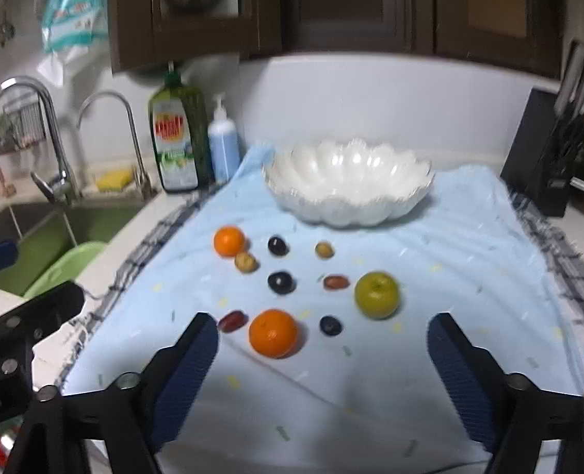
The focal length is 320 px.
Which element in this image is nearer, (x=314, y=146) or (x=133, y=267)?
(x=133, y=267)

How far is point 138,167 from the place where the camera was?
0.743 meters

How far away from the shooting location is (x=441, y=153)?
0.619 m

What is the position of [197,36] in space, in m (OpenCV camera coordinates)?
(-0.165, -0.328, 0.434)

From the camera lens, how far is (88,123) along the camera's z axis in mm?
694

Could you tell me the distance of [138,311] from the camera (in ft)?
1.112

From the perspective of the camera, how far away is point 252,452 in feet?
0.660

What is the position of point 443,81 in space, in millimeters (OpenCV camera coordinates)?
(301, -317, 536)

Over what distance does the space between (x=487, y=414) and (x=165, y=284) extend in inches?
15.02

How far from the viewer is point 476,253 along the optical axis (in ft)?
1.262

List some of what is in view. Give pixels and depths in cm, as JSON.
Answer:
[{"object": "pale blue cloth", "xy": [448, 243], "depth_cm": 41.1}, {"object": "empty white scalloped bowl", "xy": [350, 182], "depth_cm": 59.7}, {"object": "green apple", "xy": [375, 293], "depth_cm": 29.6}]

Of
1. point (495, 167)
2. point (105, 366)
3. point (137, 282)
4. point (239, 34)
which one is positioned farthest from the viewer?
point (495, 167)

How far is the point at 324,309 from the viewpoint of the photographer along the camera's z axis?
33.1 centimetres

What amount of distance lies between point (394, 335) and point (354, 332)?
0.132 feet

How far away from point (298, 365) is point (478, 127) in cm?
60.8

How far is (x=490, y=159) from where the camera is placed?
1.960 feet

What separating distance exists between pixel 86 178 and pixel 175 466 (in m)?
0.846

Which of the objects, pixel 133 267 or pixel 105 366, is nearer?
pixel 105 366
